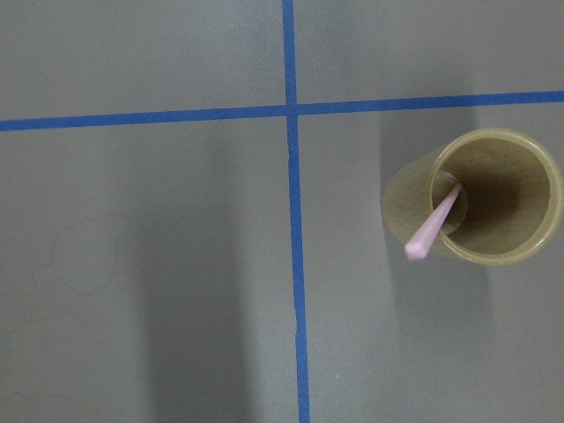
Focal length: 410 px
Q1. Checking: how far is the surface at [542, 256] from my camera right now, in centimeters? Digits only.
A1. 36.0

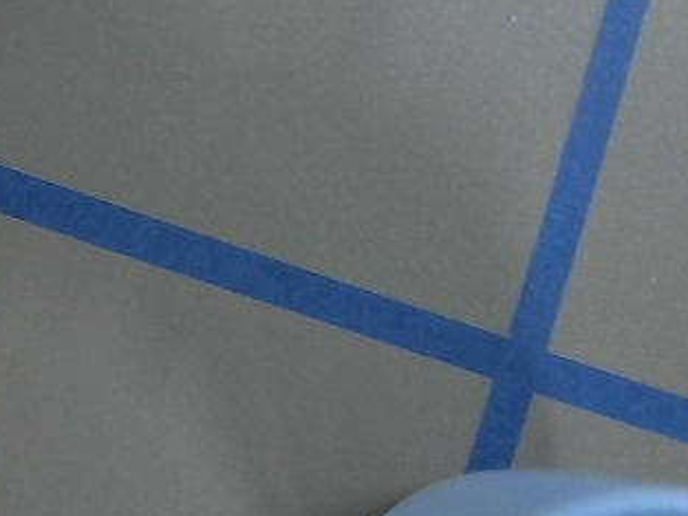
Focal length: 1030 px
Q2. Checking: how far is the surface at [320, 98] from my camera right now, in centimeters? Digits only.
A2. 23.1

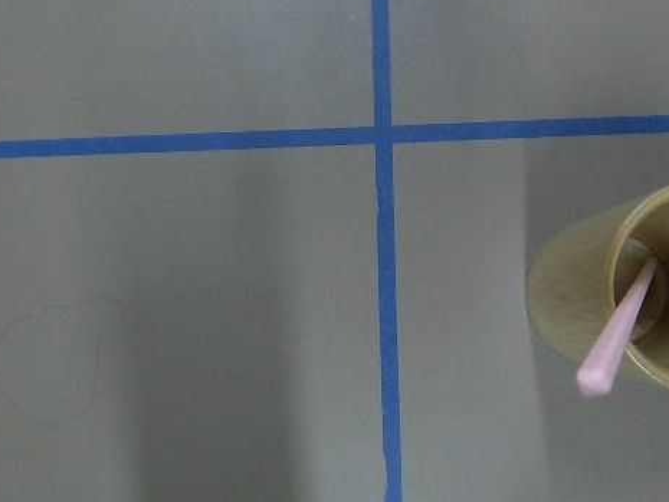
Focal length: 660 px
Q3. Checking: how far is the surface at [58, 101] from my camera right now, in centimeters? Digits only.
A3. 39.0

